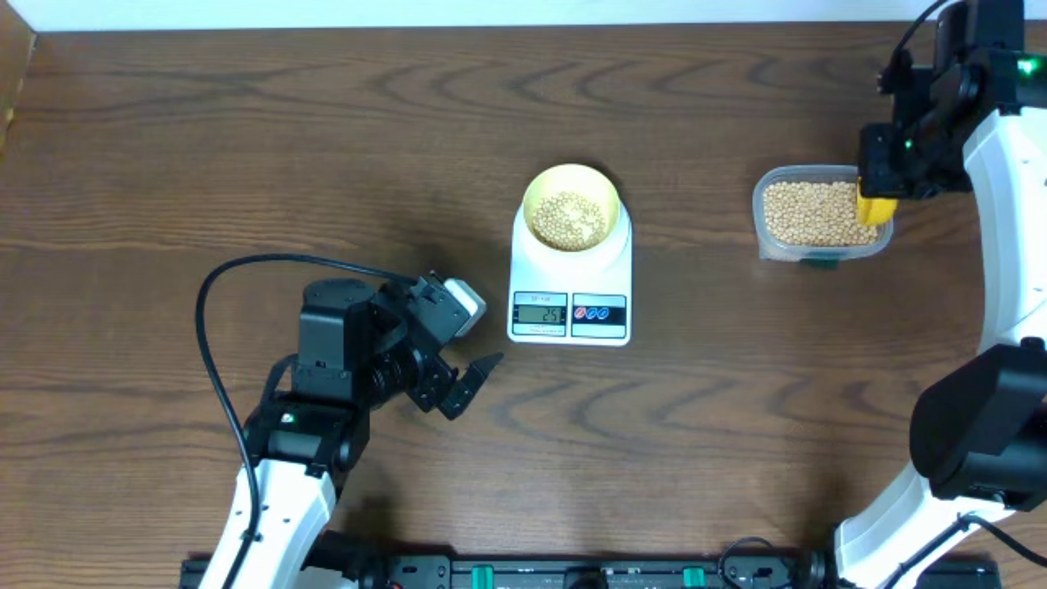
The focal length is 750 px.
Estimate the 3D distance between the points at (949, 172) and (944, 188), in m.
0.048
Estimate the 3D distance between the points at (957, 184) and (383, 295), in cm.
55.2
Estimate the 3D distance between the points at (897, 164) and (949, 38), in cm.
11.7
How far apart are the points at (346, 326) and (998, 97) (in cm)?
49.6
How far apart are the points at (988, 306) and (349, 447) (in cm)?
45.9
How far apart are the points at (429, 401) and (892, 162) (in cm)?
48.8
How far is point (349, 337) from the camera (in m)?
0.598
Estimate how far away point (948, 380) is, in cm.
48.9
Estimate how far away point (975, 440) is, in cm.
46.1
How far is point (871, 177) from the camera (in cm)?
69.8
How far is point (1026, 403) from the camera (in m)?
0.435
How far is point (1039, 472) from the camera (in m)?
0.471
